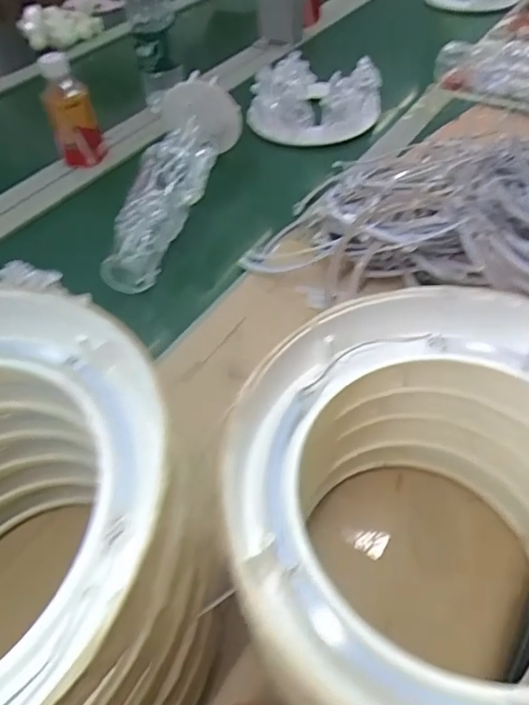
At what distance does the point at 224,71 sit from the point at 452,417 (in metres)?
0.88

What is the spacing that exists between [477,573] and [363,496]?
0.288 feet

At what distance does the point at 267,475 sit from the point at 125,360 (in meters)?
0.09

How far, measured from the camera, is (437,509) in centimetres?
36.2

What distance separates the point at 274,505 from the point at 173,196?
0.42m

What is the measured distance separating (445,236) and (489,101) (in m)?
0.43

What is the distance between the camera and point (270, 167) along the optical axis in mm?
735

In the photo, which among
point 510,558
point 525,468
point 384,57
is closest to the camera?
point 525,468

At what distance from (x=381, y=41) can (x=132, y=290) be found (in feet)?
3.24

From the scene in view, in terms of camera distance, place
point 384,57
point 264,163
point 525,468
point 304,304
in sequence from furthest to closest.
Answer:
point 384,57 → point 264,163 → point 304,304 → point 525,468

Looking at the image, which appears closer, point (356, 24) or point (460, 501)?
point (460, 501)

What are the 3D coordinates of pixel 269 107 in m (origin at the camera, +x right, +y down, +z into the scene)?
(0.007, -0.355, 0.728)

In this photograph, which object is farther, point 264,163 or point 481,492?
point 264,163

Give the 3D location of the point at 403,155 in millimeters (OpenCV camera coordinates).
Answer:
(180, -255, 650)

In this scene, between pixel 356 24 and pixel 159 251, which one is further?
pixel 356 24

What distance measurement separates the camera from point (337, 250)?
49.9cm

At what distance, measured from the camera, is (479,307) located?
277mm

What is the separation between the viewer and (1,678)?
164 millimetres

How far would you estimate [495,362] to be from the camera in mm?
277

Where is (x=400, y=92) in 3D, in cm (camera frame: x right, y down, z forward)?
(34.7, -66.7, 128.7)

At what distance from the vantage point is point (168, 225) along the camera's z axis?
560mm

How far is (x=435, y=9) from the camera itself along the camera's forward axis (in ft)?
3.62

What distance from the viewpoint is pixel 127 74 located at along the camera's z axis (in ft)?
3.96
